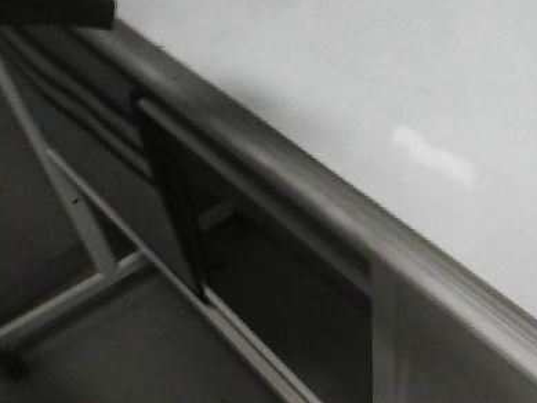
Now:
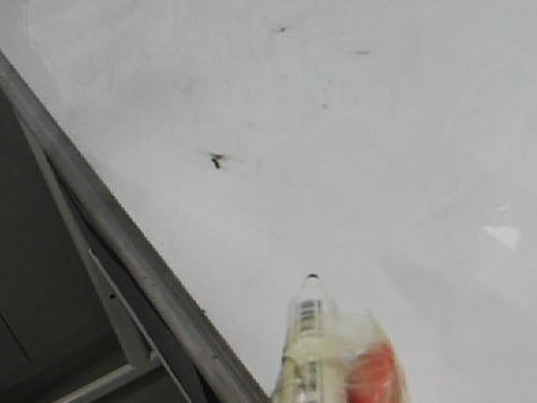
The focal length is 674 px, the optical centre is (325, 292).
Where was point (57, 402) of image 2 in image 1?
[32, 312]
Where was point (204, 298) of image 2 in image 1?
[164, 32]
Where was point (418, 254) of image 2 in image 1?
out of view
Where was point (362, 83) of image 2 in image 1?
out of view
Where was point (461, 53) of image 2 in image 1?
out of view
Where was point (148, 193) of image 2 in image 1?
out of view
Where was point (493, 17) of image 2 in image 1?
out of view
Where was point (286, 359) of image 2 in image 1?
out of view
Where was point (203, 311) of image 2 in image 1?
[164, 43]
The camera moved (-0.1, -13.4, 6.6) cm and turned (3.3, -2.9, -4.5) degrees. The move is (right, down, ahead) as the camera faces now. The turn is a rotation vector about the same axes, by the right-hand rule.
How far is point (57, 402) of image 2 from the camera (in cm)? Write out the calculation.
Match in image 1: (32, 312)
Lens distortion: small
Without the rotation = (32, 312) rotated by (-3.3, 2.9, 4.5) degrees = (69, 329)
Disparity in y = 329 - 402 = -73 px
Pixels from centre = 329 - 292 = 37 px
Depth = (focal length * move down - pixels from centre * move ahead) / disparity = (674 * (-13.4) - 37 * 6.6) / (-73) = (-9031.6 - 244.2) / (-73) = -9275.8 / (-73) = 127.1 cm
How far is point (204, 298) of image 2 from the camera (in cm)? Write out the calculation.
Match in image 1: (164, 32)
Lens distortion: small
Without the rotation = (164, 32) rotated by (-3.3, 2.9, 4.5) degrees = (221, 68)
Disparity in y = 68 - 298 = -230 px
Pixels from centre = 68 - 292 = -224 px
Depth = (focal length * move down - pixels from centre * move ahead) / disparity = (674 * (-13.4) - (-224) * 6.6) / (-230) = (-9031.6 - (-1478.4)) / (-230) = -7553.2 / (-230) = 32.8 cm
